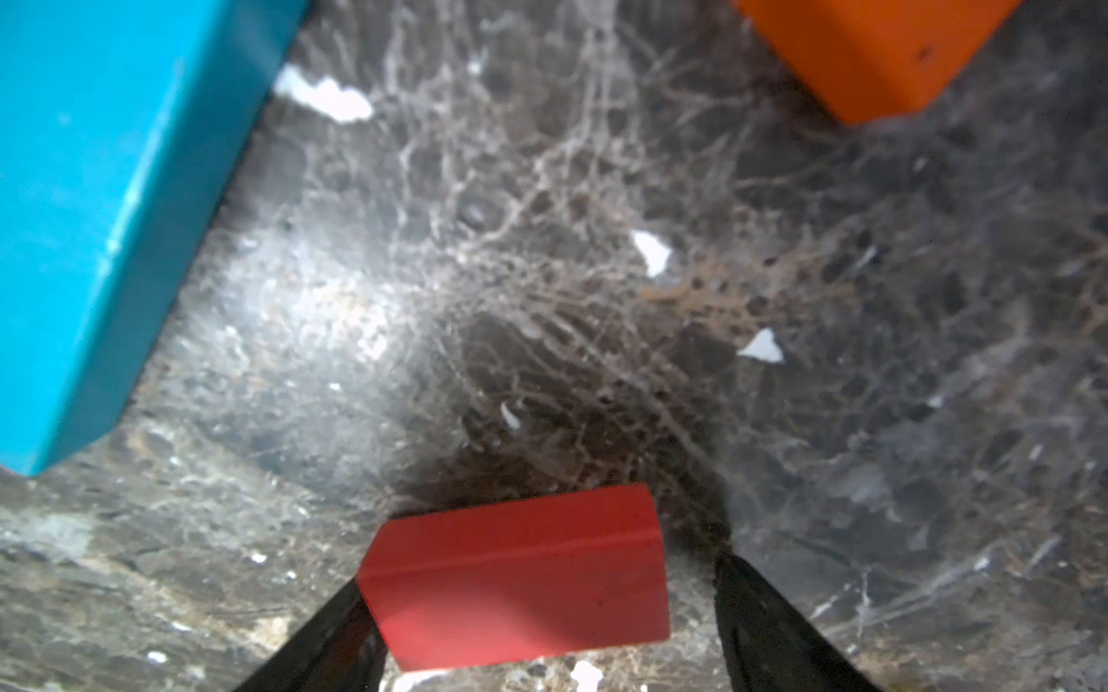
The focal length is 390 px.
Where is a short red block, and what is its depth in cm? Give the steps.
Position in the image: (536, 578)
Endpoints: (366, 602), (664, 559)
Span in the image = sqrt((664 - 366)**2 + (602 - 559)**2) = 301 px
True span ~ 5.9 cm
Depth = focal length * true span / span in the image = 390 * 5.9 / 301 = 7.6 cm
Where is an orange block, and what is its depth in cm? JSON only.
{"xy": [875, 53], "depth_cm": 4.6}
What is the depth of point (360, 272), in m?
0.07
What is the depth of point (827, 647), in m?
0.07
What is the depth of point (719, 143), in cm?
6.0
